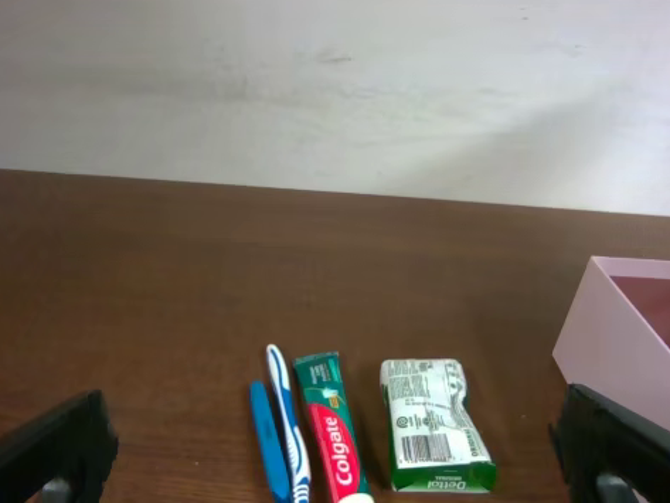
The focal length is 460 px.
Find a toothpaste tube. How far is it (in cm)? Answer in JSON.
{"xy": [316, 367], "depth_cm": 32.8}
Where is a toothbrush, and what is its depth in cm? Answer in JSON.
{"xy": [298, 458], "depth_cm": 26.1}
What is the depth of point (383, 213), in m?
0.587
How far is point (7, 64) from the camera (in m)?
0.582
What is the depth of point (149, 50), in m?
0.561
